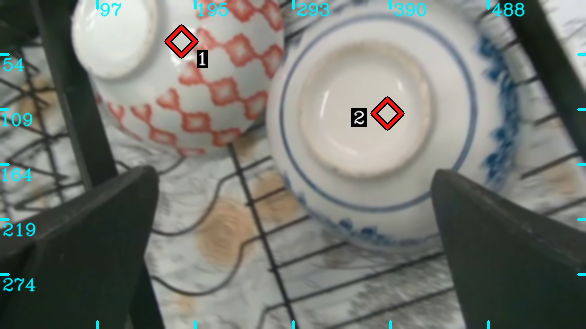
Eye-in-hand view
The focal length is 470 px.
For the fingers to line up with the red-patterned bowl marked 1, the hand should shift 2.0 inches left.
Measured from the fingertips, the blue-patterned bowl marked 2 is 1.6 inches away.
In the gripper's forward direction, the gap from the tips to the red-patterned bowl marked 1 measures 3.1 inches.
